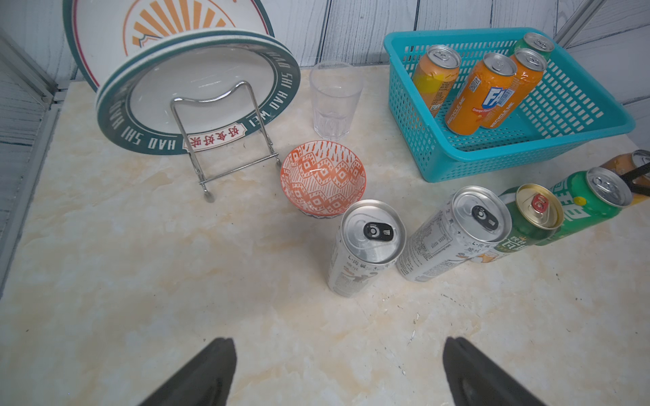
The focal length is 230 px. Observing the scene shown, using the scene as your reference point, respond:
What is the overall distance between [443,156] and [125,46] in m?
0.376

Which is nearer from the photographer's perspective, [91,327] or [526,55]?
[91,327]

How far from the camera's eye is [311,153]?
335 millimetres

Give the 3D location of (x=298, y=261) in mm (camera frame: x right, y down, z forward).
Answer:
(-46, 58, 306)

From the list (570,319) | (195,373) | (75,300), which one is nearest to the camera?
(195,373)

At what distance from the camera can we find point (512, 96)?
0.388 metres

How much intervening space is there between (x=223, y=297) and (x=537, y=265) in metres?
0.449

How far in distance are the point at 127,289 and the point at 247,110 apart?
250mm

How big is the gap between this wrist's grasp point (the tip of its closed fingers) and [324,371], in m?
0.198

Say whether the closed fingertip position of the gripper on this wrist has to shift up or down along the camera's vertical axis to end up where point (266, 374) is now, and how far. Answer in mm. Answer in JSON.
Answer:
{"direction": "down", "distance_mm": 113}

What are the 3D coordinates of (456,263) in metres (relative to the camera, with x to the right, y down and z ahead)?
(0.123, 0.045, 0.228)

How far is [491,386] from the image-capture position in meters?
0.066

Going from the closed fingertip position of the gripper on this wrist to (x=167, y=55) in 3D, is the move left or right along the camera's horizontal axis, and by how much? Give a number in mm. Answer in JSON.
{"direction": "left", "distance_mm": 112}

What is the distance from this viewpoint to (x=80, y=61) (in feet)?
0.686

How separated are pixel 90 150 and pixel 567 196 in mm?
663

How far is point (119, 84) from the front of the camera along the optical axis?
0.156 metres

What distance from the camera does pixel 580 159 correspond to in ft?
1.496

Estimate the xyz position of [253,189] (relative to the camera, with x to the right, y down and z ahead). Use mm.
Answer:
(-121, -35, 344)

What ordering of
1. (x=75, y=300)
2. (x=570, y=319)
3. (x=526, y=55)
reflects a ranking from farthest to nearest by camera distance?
(x=526, y=55), (x=570, y=319), (x=75, y=300)

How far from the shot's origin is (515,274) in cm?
33.3

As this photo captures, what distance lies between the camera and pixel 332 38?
1.544ft

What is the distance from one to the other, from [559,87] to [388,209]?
0.482 m

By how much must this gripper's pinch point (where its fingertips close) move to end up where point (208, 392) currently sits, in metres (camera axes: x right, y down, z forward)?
(-0.042, 0.005, -0.020)

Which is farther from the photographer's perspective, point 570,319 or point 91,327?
point 570,319

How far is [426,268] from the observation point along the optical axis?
26.0 centimetres

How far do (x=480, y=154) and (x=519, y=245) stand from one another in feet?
0.361

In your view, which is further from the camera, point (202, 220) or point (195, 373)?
point (202, 220)
